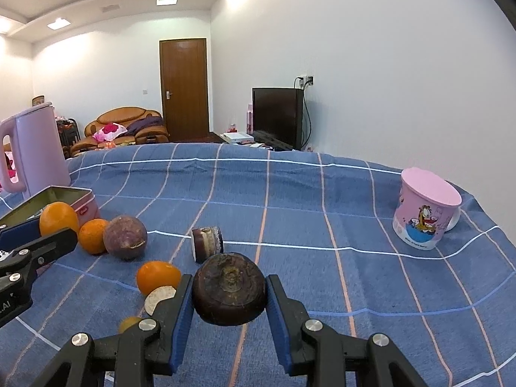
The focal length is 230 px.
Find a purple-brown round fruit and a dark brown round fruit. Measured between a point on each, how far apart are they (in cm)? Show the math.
Purple-brown round fruit: at (125, 238), depth ≈ 21.7 cm
Dark brown round fruit: at (229, 288), depth ≈ 10.5 cm
Gap in the image plane ≈ 10.6 cm
Depth gap = 21.7 - 10.5 = 11.2 cm
Distance = sqrt(gap in the image plane^2 + depth gap^2) = sqrt(10.6^2 + 11.2^2) = 15.4 cm
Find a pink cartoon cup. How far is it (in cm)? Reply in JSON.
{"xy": [426, 214], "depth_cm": 20.7}
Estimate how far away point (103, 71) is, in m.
3.011
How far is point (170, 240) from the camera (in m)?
0.267
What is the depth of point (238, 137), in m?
2.071
